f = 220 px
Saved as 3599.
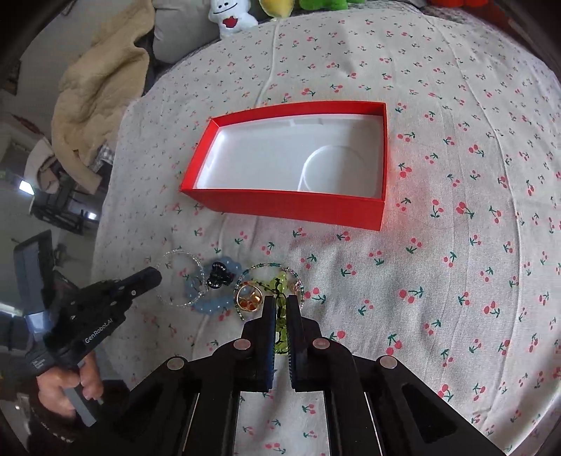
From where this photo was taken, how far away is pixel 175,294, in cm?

22.9

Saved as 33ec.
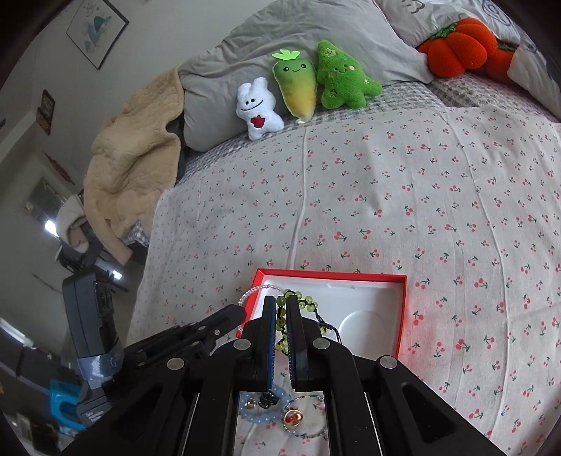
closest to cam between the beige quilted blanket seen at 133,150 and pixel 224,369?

pixel 224,369

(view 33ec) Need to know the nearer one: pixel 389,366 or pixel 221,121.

pixel 389,366

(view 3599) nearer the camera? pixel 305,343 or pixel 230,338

pixel 305,343

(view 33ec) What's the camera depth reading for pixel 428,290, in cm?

20.4

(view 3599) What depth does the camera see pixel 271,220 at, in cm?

20.5

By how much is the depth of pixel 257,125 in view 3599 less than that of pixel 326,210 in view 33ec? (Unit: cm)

14.5

